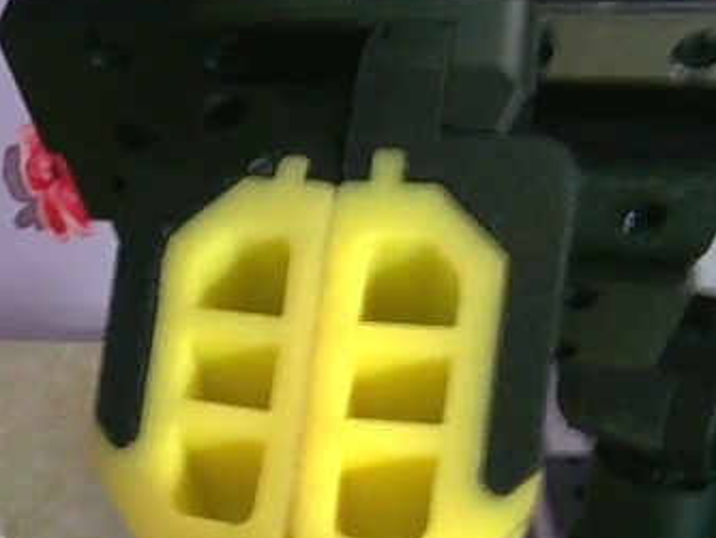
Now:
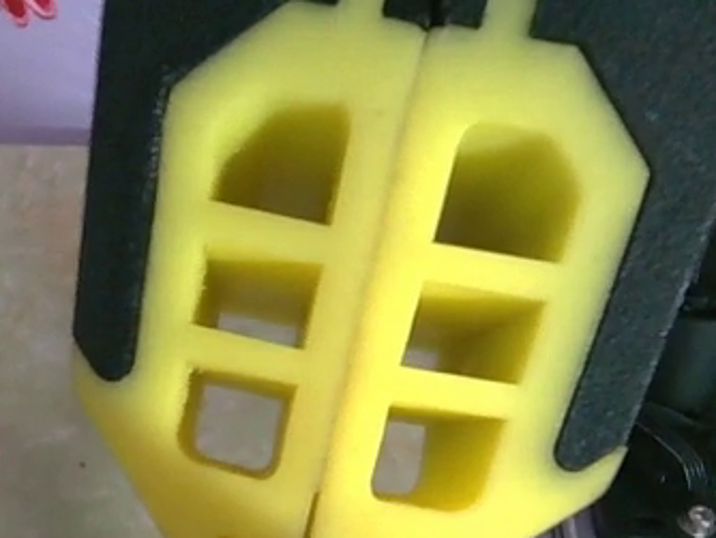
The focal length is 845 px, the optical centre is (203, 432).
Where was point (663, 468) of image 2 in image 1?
out of view
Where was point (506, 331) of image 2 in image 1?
moved
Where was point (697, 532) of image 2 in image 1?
out of view
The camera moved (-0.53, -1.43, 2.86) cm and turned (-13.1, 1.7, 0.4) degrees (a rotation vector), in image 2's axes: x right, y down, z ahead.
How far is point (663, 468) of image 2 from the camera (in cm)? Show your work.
In image 1: out of view, so can't triangulate
Depth ≈ 34.7 cm
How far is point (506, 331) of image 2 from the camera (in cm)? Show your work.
In image 1: it moved, so can't triangulate
Depth ≈ 7.8 cm
